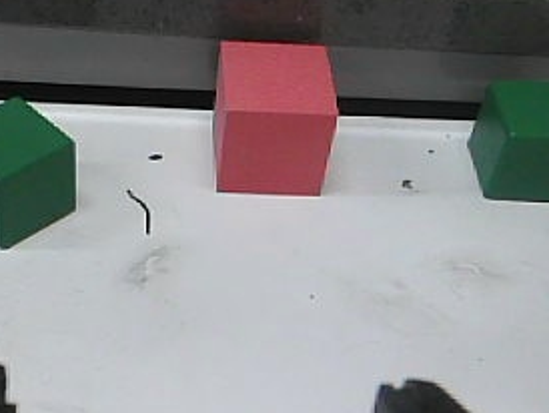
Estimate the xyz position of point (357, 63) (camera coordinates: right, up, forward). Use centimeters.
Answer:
(4.9, 8.4, 58.3)

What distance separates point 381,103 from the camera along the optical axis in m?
0.609

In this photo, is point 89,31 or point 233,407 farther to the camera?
point 89,31

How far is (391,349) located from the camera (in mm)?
483

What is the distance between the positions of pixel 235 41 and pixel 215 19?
0.063ft

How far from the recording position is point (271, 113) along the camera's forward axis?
0.505m

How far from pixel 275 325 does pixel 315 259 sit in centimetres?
5.1

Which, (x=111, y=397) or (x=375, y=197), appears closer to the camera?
(x=111, y=397)

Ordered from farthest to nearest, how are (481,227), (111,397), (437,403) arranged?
(481,227)
(111,397)
(437,403)

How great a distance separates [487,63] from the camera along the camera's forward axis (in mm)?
588

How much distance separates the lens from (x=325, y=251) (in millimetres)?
524

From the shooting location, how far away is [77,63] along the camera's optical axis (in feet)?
1.874

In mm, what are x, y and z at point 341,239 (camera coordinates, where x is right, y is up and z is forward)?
(36, -18, 531)

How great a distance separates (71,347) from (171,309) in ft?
0.175

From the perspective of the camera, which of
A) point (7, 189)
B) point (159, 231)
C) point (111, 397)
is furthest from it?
point (159, 231)

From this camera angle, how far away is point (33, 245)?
19.66 inches

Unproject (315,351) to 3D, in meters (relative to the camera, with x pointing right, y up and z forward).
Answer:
(0.020, -0.070, 0.475)

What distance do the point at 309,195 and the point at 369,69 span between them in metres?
0.091

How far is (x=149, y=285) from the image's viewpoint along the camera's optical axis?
1.609 feet

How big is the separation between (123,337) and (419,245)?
6.76 inches

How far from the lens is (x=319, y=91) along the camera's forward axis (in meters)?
0.521

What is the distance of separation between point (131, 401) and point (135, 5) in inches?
8.77

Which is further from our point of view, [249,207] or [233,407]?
[249,207]
